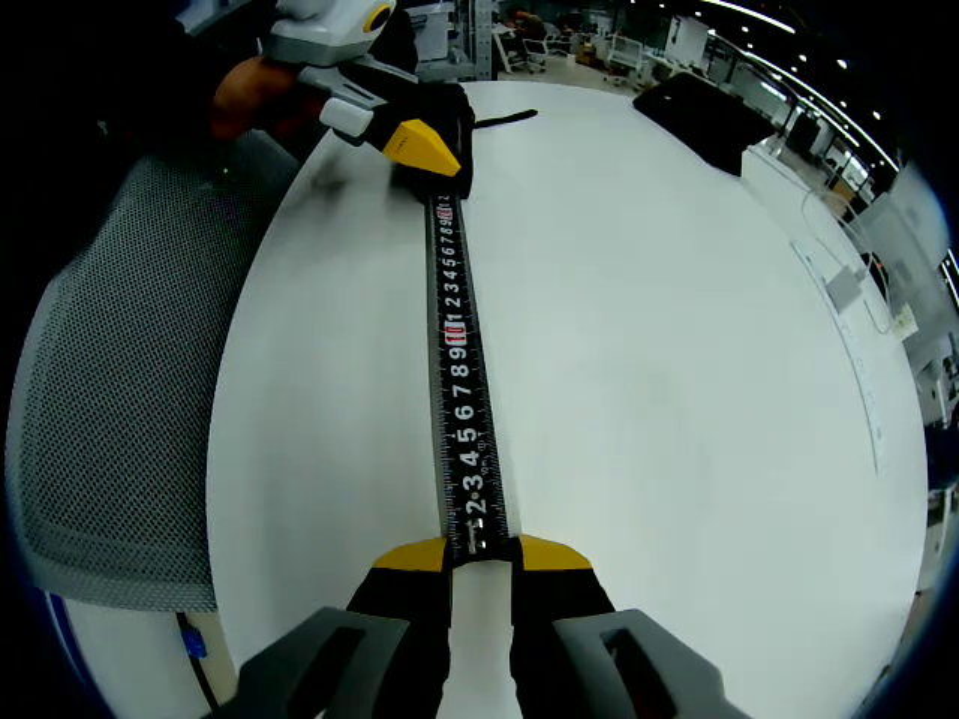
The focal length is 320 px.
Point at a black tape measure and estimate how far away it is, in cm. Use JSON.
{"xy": [465, 433], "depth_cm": 12.4}
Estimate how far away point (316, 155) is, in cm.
25.4
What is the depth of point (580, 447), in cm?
14.1
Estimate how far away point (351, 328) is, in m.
0.165
